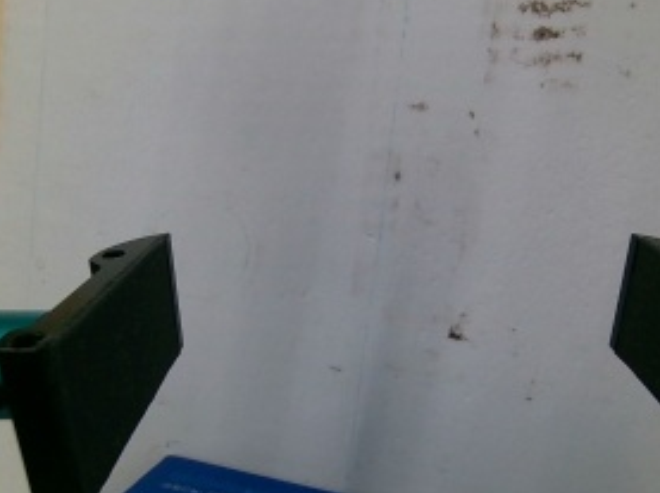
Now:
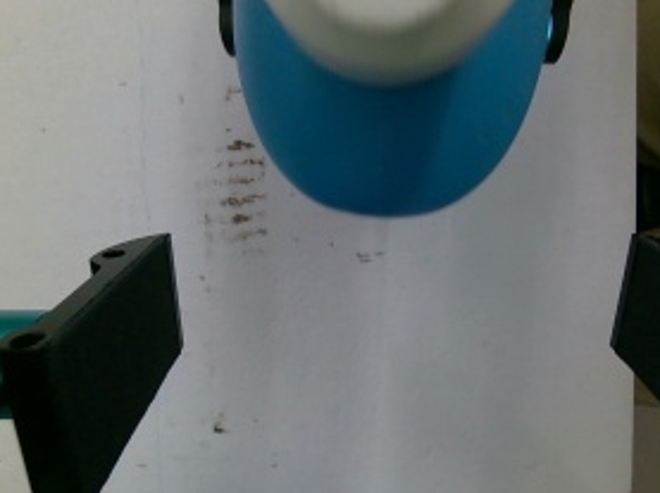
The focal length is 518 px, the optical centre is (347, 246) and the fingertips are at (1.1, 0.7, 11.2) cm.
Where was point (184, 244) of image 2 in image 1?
[454, 63]
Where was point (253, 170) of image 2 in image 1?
out of view
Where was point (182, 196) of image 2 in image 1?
out of view
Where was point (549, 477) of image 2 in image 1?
out of view
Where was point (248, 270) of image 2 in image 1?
[544, 110]
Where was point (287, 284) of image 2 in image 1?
[599, 138]
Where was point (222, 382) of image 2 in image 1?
[474, 269]
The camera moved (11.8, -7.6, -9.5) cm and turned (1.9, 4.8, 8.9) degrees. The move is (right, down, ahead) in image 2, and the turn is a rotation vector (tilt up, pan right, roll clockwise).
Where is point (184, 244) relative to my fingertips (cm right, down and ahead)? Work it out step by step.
Match in image 1: (454, 63)
Lens distortion: small
Without the rotation = (454, 63) rotated by (-1.9, -4.8, -8.9) degrees = (381, 73)
Disparity in x = 381 - 184 = 197 px
Pixels from centre = 381 - 347 = 34 px
Depth = (focal length * move right - pixels from centre * move ahead) / disparity = (518 * 11.8 - 34 * (-9.5)) / 197 = (6112.4 - (-323)) / 197 = 6435.4 / 197 = 32.7 cm
Right of the camera = (x - centre x) * depth / focal length = (184 - 347) * 32.7 / 518 = -10.3 cm
Down from the camera = (y - centre y) * depth / focal length = (244 - 246) * 32.7 / 518 = -0.1 cm
Offset = (right, down, depth) - fingertips = (-10.3, -0.1, 32.7) - (1.1, 0.7, 11.2) = (-11.4, -0.8, 21.5) cm
Is that point where the fingertips would close? no
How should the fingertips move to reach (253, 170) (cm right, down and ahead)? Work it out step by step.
Match in image 1: out of view, so can't triangulate
Depth: about 32.0 cm
Right of the camera = (x - centre x) * depth / focal length = (253 - 347) * 32.0 / 518 = -5.8 cm
Down from the camera = (y - centre y) * depth / focal length = (170 - 246) * 32.0 / 518 = -4.7 cm
Offset = (right, down, depth) - fingertips = (-5.8, -4.7, 32.0) - (1.1, 0.7, 11.2) = (-6.9, -5.4, 20.8) cm
Is that point where the fingertips would close? no
